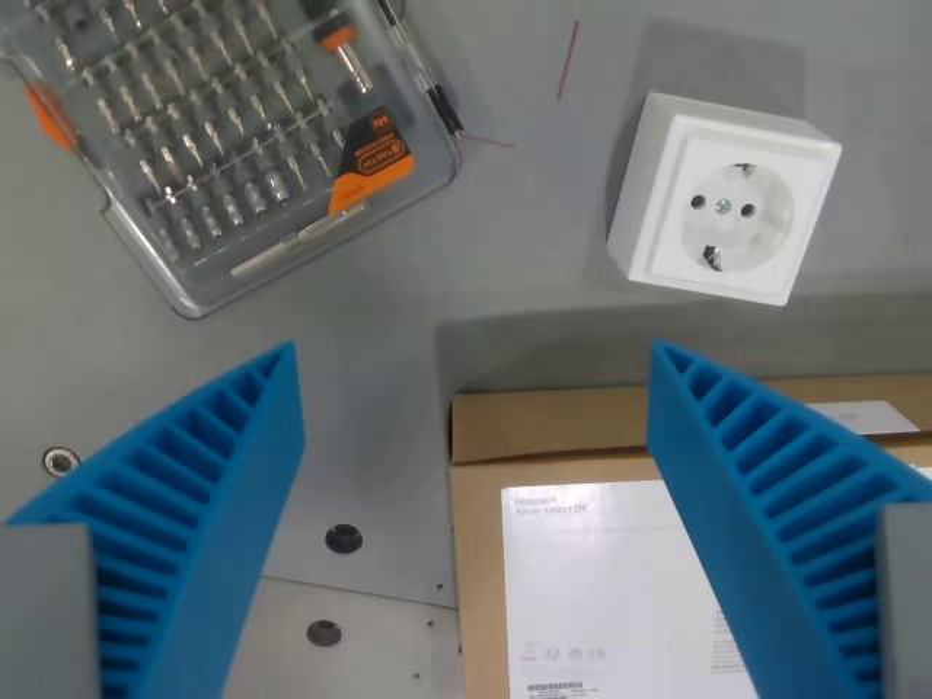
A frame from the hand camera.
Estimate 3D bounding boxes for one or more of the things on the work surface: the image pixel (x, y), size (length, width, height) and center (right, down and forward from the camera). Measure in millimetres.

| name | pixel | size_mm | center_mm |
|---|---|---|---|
| white power socket | [720, 200] | [63, 62, 51] | [93, -60, 337] |

